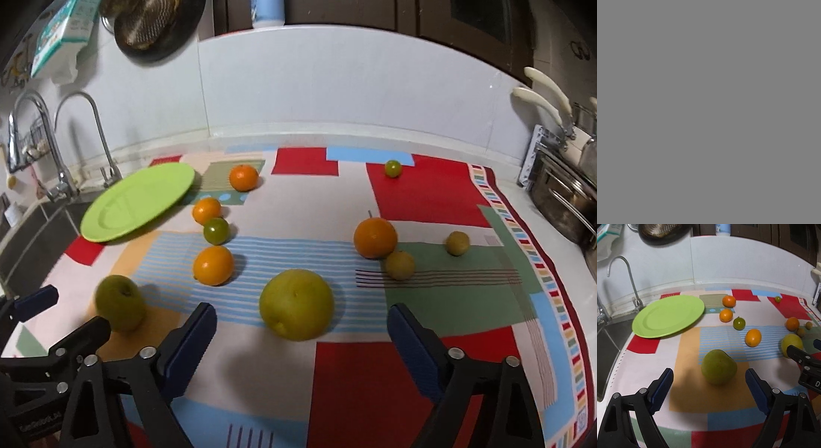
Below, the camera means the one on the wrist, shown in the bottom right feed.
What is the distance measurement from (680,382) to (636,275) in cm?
48.3

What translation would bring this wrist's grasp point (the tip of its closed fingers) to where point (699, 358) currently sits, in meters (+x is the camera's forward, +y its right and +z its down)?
(0.055, -0.016, -0.002)

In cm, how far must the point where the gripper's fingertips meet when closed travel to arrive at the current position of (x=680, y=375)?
6.0

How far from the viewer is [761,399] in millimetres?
64

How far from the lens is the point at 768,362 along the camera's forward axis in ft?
0.551

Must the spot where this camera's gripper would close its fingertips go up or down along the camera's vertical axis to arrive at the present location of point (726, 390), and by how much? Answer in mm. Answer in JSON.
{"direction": "down", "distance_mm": 39}

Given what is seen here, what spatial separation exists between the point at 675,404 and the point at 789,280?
0.630 meters

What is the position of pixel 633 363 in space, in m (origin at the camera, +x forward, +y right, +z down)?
(0.172, -0.154, 0.054)

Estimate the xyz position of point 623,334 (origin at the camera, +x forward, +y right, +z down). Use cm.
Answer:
(28.9, -30.4, -0.9)

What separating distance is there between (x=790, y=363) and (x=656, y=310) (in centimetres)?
39.6

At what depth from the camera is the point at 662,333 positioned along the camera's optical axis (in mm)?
211

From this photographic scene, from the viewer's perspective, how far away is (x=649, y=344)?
211 mm

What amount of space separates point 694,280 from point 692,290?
4.6 centimetres

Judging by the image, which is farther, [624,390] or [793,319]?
[793,319]

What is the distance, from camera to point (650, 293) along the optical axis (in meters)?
0.397

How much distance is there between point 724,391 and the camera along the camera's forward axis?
0.137m

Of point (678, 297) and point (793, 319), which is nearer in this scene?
point (793, 319)

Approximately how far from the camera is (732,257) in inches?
12.73

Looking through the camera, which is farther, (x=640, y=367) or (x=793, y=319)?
(x=793, y=319)

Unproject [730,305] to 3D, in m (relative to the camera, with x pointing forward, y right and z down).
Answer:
(0.304, 0.064, -0.090)

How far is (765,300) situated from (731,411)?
1.290 ft

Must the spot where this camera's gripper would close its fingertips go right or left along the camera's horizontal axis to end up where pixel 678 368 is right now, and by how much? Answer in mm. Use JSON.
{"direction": "left", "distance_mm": 53}

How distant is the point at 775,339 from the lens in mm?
209

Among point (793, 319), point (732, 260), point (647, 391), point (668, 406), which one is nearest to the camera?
point (647, 391)

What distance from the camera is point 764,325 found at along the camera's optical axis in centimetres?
24.6

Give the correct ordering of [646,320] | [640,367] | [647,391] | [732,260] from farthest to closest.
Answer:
[732,260] > [646,320] > [640,367] > [647,391]

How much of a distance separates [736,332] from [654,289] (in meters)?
0.400
